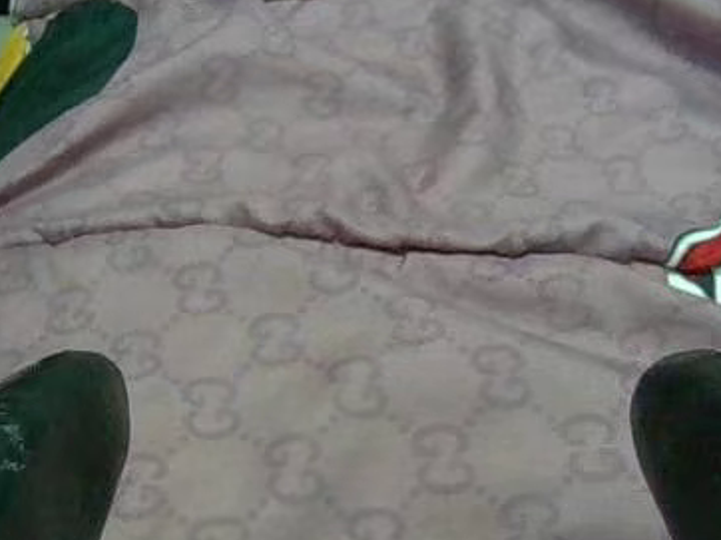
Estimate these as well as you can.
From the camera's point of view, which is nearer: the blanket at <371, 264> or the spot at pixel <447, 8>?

the blanket at <371, 264>

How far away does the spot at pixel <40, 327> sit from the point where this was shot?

7.8 in from the camera.

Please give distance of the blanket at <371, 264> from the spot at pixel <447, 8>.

5.2 in or so.

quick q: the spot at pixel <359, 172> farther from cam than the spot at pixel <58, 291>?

yep

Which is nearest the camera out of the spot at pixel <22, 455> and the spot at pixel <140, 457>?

the spot at pixel <22, 455>

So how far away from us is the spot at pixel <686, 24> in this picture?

The depth is 12.7 in.

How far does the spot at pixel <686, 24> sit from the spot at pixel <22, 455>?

Straight line: 12.5 in.

